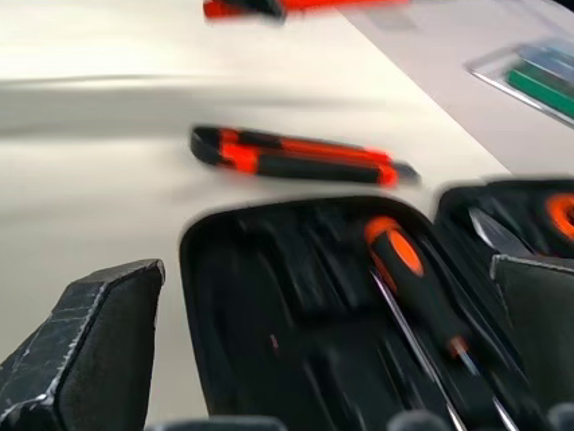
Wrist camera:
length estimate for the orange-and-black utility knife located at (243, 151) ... 163 millimetres
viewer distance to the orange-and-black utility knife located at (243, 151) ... 341 millimetres
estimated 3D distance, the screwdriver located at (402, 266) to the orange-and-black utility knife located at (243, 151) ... 131 millimetres
